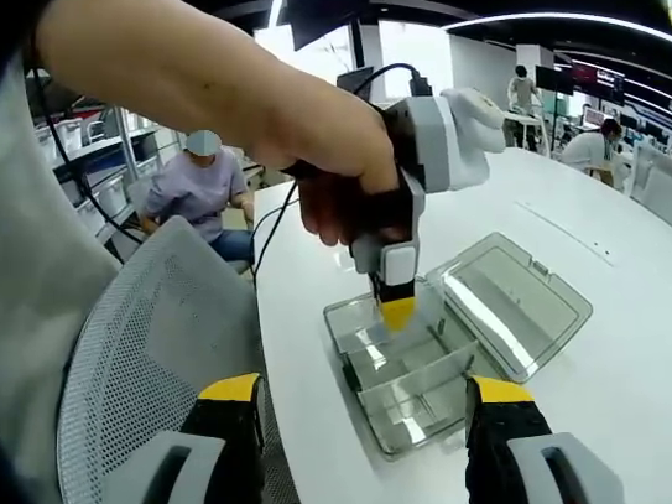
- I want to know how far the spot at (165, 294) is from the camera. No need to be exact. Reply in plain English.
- Relative to the camera, the spot at (165, 294) sits at a depth of 24 cm.
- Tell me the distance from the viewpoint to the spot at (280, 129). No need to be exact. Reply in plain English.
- The estimated depth of the spot at (280, 129) from the camera is 13 cm.
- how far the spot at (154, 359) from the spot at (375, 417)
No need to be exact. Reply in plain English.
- distance from the spot at (154, 359) to the spot at (375, 417) is roughly 21 cm
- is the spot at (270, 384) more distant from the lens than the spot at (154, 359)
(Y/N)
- Y
